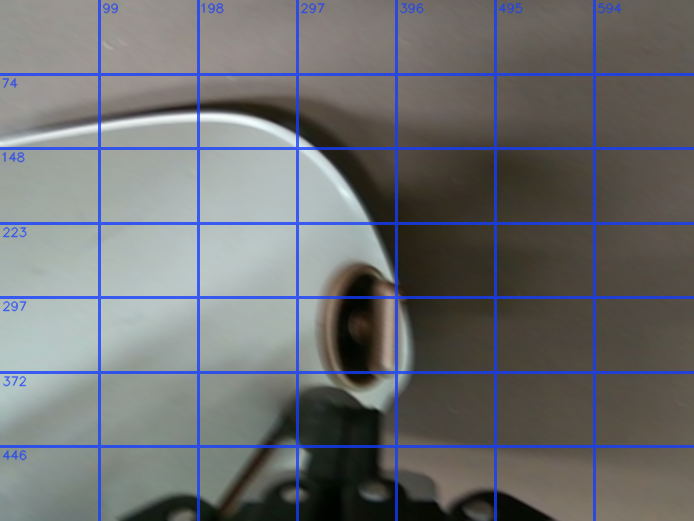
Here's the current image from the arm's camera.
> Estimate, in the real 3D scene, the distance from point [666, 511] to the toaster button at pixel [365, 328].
Estimated: 15.2 cm.
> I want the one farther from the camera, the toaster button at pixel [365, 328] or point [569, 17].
The toaster button at pixel [365, 328] is further.
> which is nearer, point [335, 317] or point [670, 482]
Point [335, 317], by the look of it.
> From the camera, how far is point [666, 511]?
It's roughly 24.8 cm from the lens.
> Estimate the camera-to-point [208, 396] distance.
About 15.4 cm from the camera.
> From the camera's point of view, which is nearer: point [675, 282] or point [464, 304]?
Point [675, 282] is in front.
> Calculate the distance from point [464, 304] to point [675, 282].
Roughly 7.4 cm.
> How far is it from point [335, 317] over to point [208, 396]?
I get 4.8 cm.
